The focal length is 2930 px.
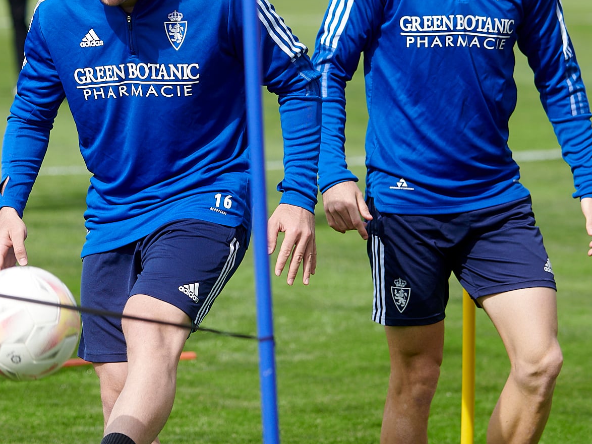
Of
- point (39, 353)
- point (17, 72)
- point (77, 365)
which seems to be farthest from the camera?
point (17, 72)

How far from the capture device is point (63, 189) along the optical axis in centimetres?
2227

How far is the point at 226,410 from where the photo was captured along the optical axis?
12.5 m

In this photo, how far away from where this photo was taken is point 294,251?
7794 millimetres

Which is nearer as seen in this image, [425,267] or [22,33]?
[425,267]

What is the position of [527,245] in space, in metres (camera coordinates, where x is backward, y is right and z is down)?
(-8.85, 0.70, 0.07)

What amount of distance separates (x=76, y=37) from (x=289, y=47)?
611 millimetres

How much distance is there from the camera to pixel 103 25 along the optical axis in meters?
8.14

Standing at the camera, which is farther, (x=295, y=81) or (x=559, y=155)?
(x=559, y=155)

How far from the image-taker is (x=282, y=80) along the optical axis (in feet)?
27.5

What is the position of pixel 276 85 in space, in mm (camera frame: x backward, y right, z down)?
(-8415, -56, -392)

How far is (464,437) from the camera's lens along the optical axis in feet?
31.8

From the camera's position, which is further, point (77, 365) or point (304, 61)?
point (77, 365)

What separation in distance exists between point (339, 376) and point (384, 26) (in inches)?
192

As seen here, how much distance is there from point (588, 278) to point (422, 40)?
366 inches

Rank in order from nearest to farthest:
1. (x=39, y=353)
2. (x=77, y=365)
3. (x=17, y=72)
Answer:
(x=39, y=353) < (x=77, y=365) < (x=17, y=72)

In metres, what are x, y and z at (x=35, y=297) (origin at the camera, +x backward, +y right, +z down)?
(-7.98, -0.71, 0.20)

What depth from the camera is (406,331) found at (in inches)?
353

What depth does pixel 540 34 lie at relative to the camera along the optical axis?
905 cm

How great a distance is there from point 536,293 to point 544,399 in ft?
1.08

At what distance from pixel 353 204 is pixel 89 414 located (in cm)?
408

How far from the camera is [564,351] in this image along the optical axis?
14.8 meters

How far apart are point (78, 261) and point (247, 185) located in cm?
924
